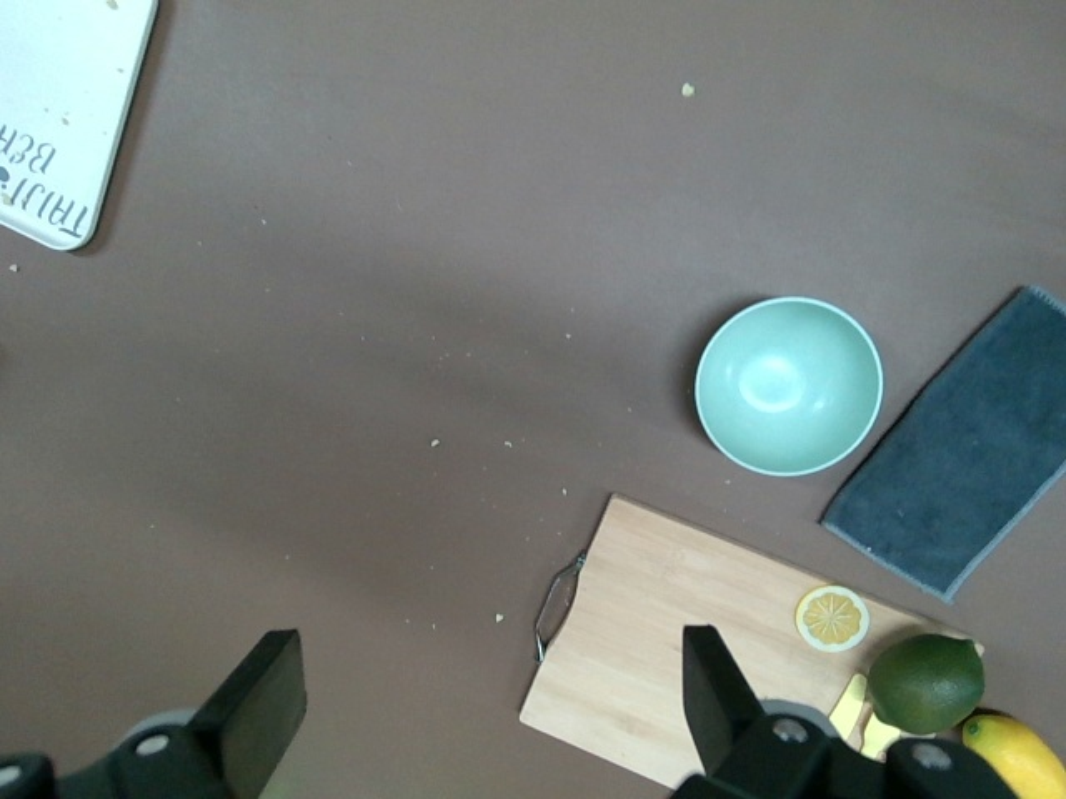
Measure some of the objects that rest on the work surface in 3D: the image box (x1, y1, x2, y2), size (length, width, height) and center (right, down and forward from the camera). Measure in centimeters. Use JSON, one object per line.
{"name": "teal bowl", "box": [695, 296, 883, 476], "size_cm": [13.1, 13.0, 4.4], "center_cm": [19.5, -1.1, 50.4]}

